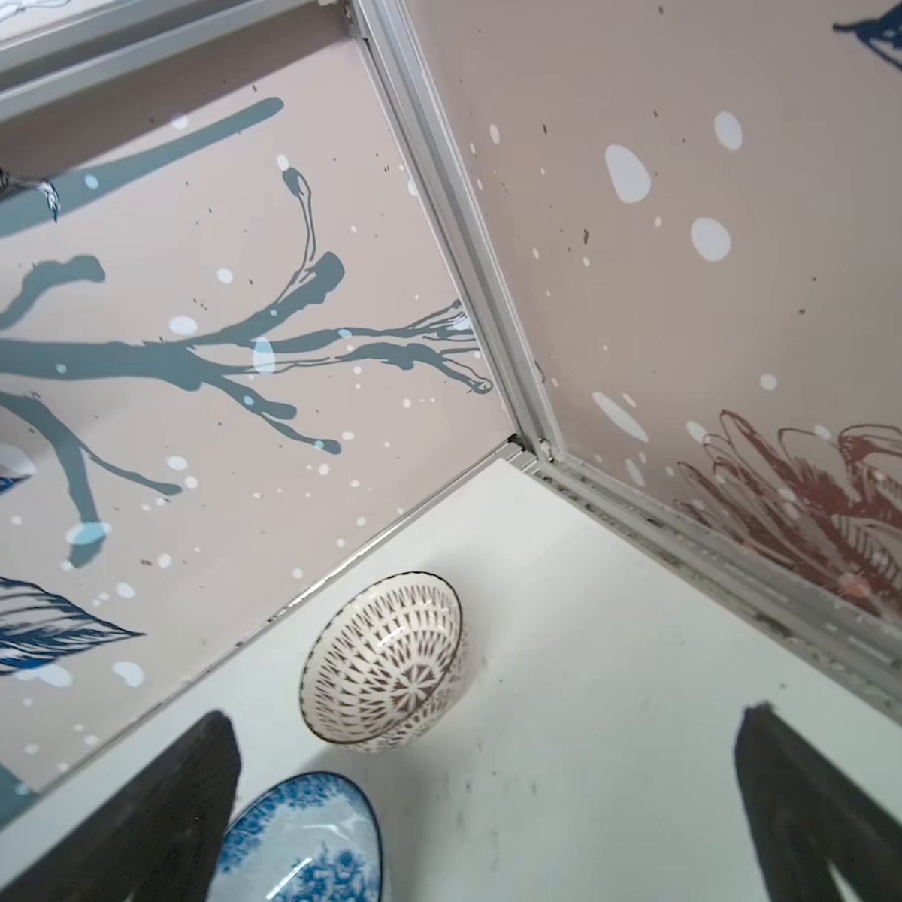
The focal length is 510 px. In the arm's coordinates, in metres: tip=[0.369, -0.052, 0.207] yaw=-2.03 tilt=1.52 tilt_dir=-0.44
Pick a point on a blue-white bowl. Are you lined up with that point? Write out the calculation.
Blue-white bowl: pixel (302, 847)
Where the gripper would land if it went straight down: below the image
Offset right in the image ≈ -0.159 m
Offset up in the image ≈ 0.080 m
Image right, in the arm's axes = (cos(yaw), sin(yaw)) = (cos(-2.03), sin(-2.03)) = (-0.443, -0.896)
Image up, in the arm's axes = (-sin(yaw), cos(yaw)) = (0.896, -0.443)
Move = offset right * image right + offset up * image up = -0.159 * (-0.443, -0.896) + 0.080 * (0.896, -0.443) = (0.142, 0.107) m
Goal = tip + move = (0.369, -0.052) + (0.142, 0.107) = (0.511, 0.055) m
Length of the move = sqrt(0.142^2 + 0.107^2) = 0.178 m
Lined up (within 0.02 m)? 0.178 >= 0.02, so no
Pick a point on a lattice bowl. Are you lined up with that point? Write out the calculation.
Lattice bowl: pixel (387, 655)
Where the gripper would land if it went straight down: below the image
Offset right in the image ≈ -0.128 m
Offset up in the image ≈ 0.189 m
Image right, in the arm's axes = (cos(yaw), sin(yaw)) = (cos(-2.03), sin(-2.03)) = (-0.443, -0.896)
Image up, in the arm's axes = (-sin(yaw), cos(yaw)) = (0.896, -0.443)
Move = offset right * image right + offset up * image up = -0.128 * (-0.443, -0.896) + 0.189 * (0.896, -0.443) = (0.226, 0.031) m
Goal = tip + move = (0.369, -0.052) + (0.226, 0.031) = (0.595, -0.021) m
Length of the move = sqrt(0.226^2 + 0.031^2) = 0.228 m
Lined up (within 0.02 m)? 0.228 >= 0.02, so no
